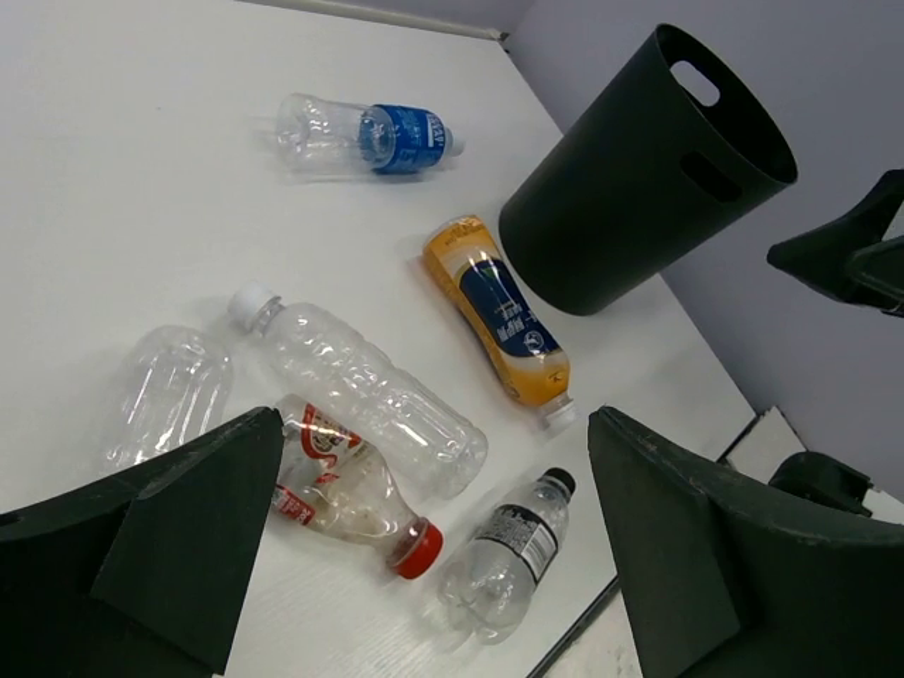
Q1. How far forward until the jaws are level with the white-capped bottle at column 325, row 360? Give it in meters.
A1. 0.151 m

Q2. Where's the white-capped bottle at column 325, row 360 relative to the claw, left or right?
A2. Left

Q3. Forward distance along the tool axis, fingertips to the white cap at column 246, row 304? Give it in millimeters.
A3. 183 mm

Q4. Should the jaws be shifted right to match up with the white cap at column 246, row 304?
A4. No

